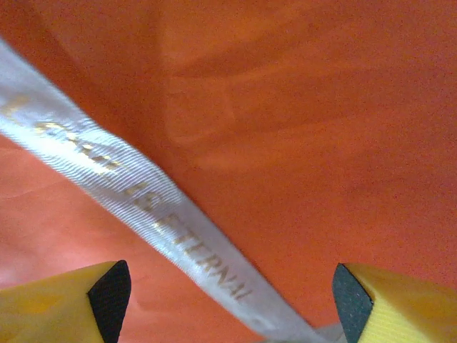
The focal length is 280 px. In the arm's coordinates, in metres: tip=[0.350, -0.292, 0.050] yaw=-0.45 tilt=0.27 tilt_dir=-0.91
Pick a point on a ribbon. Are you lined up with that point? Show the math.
Ribbon: pixel (143, 207)
Spot straight below the gripper: (220, 220)
Gap right in the image ≈ -0.028 m
Gap up in the image ≈ 0.013 m
Image right, in the arm's axes = (cos(yaw), sin(yaw)) = (cos(-0.45), sin(-0.45)) = (0.900, -0.435)
Image up, in the arm's axes = (-sin(yaw), cos(yaw)) = (0.435, 0.900)
Move = gap right * image right + gap up * image up = -0.028 * (0.900, -0.435) + 0.013 * (0.435, 0.900) = (-0.020, 0.024) m
Goal = tip + move = (0.350, -0.292) + (-0.020, 0.024) = (0.330, -0.268) m
Distance to move = sqrt((-0.020)^2 + 0.024^2) = 0.031 m
Lined up (within 0.02 m)? 0.031 >= 0.02, so no
